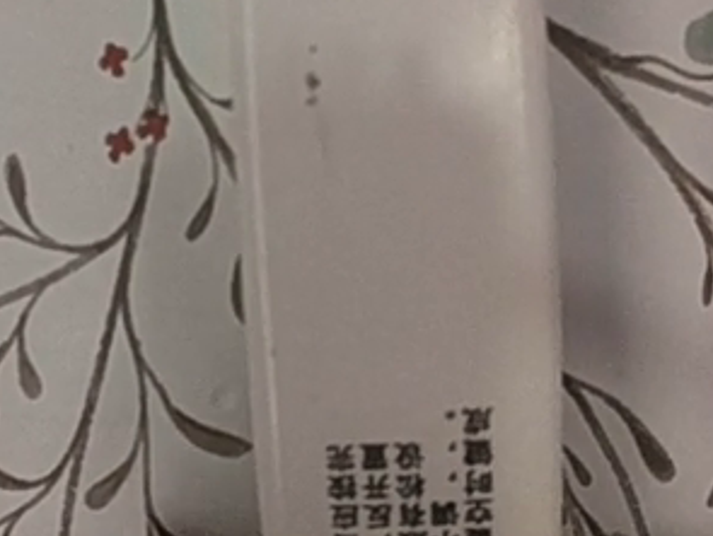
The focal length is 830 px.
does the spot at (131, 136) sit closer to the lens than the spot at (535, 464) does nope
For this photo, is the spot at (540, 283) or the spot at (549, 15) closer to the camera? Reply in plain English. The spot at (540, 283) is in front.
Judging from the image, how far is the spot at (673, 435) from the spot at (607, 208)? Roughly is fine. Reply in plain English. Around 0.03 m, point to point.
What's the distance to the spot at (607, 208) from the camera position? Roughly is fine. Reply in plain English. Looks like 0.09 m.
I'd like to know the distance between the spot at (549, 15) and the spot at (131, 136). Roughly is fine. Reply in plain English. About 0.05 m, straight-line.
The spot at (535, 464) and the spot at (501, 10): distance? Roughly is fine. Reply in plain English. Roughly 0.04 m.
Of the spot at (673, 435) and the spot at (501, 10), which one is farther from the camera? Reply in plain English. It would be the spot at (673, 435).
